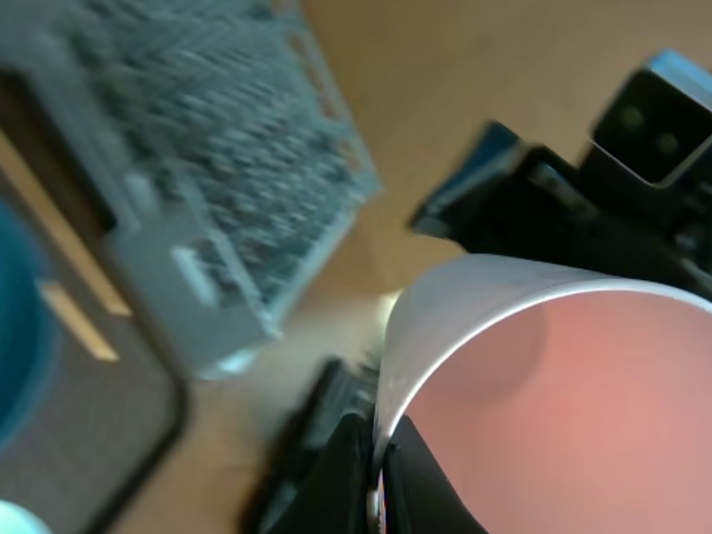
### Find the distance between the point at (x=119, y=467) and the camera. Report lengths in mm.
369 mm.

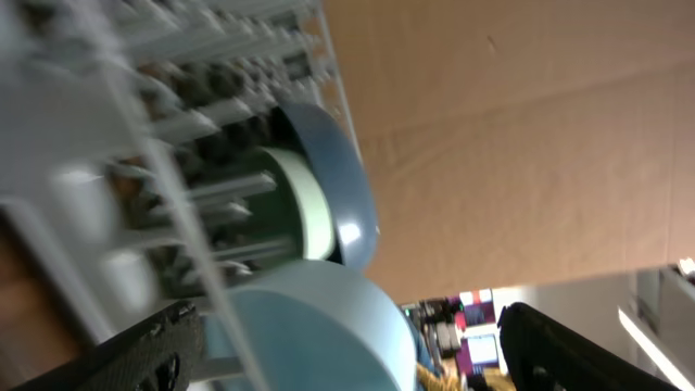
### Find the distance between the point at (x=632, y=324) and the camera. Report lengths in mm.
3487 mm.

